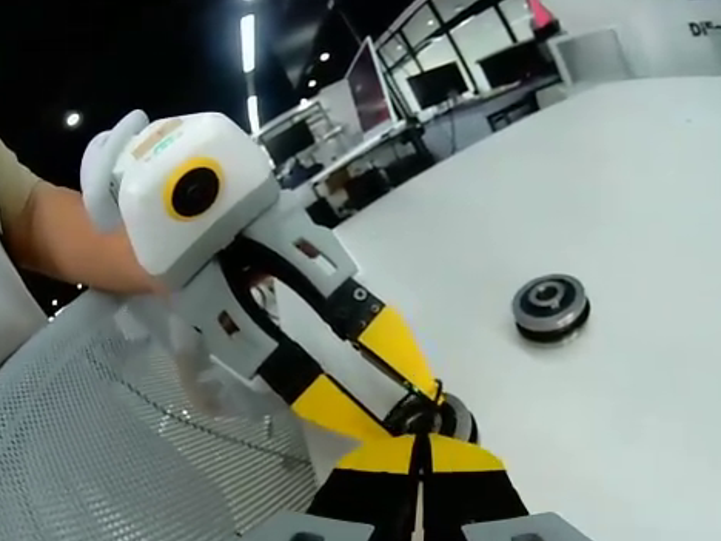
the spot at pixel (549, 182) vs the spot at pixel (519, 74), which is further away
the spot at pixel (519, 74)

what depth is the spot at pixel (396, 37) at
3.702 metres

Give me the range from the camera to the spot at pixel (507, 245).
0.250 metres

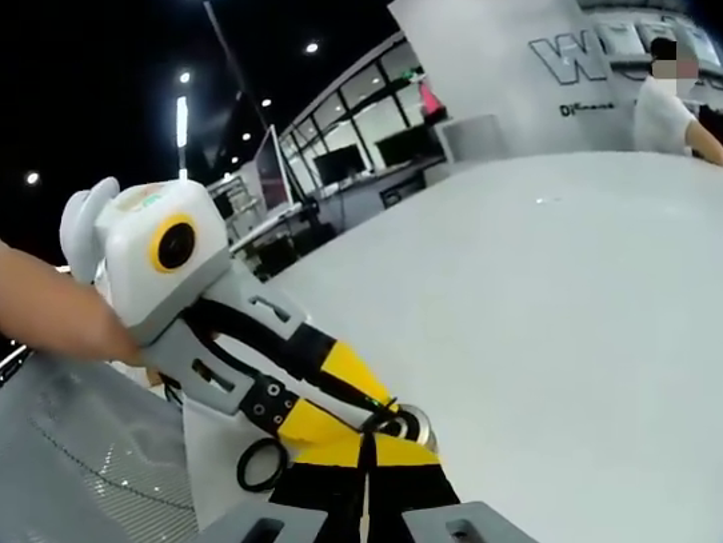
the spot at pixel (582, 434) vs the spot at pixel (211, 439), which is further away
the spot at pixel (211, 439)

what depth is the spot at pixel (532, 376) at
0.140 metres

Give me the range from the camera to the spot at pixel (171, 274).
0.113 metres

